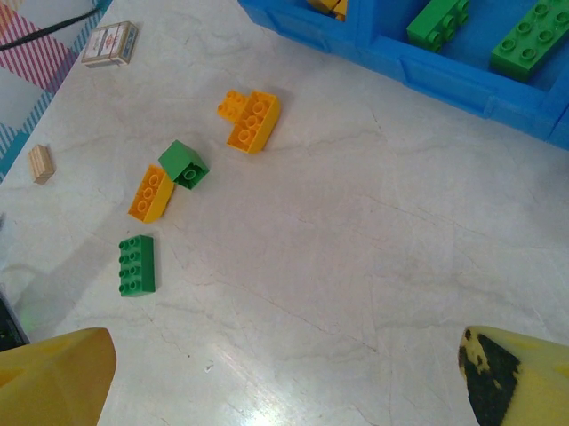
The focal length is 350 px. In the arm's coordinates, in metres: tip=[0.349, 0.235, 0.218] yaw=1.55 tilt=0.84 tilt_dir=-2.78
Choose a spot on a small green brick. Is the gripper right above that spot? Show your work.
Small green brick: pixel (185, 164)
Spot straight below the gripper: (387, 330)
Gap right in the picture ≈ -0.184 m
Gap up in the picture ≈ 0.167 m
Picture right, in the arm's axes = (cos(yaw), sin(yaw)) = (cos(1.55), sin(1.55)) = (0.021, 1.000)
Picture up, in the arm's axes = (-sin(yaw), cos(yaw)) = (-1.000, 0.021)
Move = gap right · picture right + gap up · picture up = -0.184 · (0.021, 1.000) + 0.167 · (-1.000, 0.021) = (-0.171, -0.180) m
New position = tip + move = (0.349, 0.235) + (-0.171, -0.180) = (0.178, 0.055) m
Length of the move = √((-0.171)² + (-0.180)²) = 0.248 m
Lined up (within 0.02 m)? 0.248 ≥ 0.02, so no
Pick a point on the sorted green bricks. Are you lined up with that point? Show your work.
Sorted green bricks: pixel (524, 40)
Spot straight below the gripper: (387, 330)
Gap right in the picture ≈ 0.125 m
Gap up in the picture ≈ 0.205 m
Picture right, in the arm's axes = (cos(yaw), sin(yaw)) = (cos(1.55), sin(1.55)) = (0.021, 1.000)
Picture up, in the arm's axes = (-sin(yaw), cos(yaw)) = (-1.000, 0.021)
Move = gap right · picture right + gap up · picture up = 0.125 · (0.021, 1.000) + 0.205 · (-1.000, 0.021) = (-0.202, 0.129) m
New position = tip + move = (0.349, 0.235) + (-0.202, 0.129) = (0.147, 0.364) m
Length of the move = √((-0.202)² + 0.129²) = 0.240 m
Lined up (within 0.02 m)? 0.240 ≥ 0.02, so no
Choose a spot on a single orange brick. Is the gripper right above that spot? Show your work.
Single orange brick: pixel (151, 193)
Spot straight below the gripper: (387, 330)
Gap right in the picture ≈ -0.246 m
Gap up in the picture ≈ 0.152 m
Picture right, in the arm's axes = (cos(yaw), sin(yaw)) = (cos(1.55), sin(1.55)) = (0.021, 1.000)
Picture up, in the arm's axes = (-sin(yaw), cos(yaw)) = (-1.000, 0.021)
Move = gap right · picture right + gap up · picture up = -0.246 · (0.021, 1.000) + 0.152 · (-1.000, 0.021) = (-0.157, -0.243) m
New position = tip + move = (0.349, 0.235) + (-0.157, -0.243) = (0.192, -0.008) m
Length of the move = √((-0.157)² + (-0.243)²) = 0.289 m
Lined up (within 0.02 m)? 0.289 ≥ 0.02, so no
